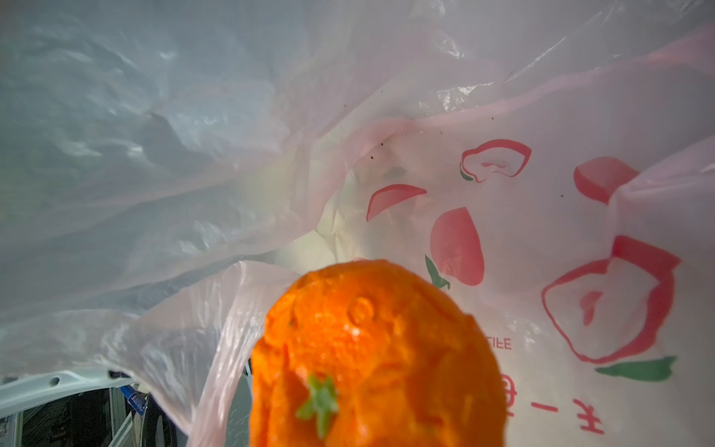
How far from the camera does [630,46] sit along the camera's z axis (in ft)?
0.567

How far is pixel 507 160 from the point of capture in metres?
0.206

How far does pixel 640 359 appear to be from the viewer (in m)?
0.153

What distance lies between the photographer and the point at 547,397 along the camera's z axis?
176mm

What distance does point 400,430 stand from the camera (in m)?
0.055

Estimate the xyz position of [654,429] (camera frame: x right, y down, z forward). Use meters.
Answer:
(0.171, 0.107, 0.147)

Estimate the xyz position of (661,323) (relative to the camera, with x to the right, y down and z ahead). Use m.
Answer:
(0.178, 0.050, 0.150)

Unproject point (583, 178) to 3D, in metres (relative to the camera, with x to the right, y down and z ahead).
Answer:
(0.156, -0.037, 0.179)

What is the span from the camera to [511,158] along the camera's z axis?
20.5 cm

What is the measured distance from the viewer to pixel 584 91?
0.602 ft

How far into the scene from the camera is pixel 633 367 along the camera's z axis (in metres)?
0.154

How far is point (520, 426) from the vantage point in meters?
0.184
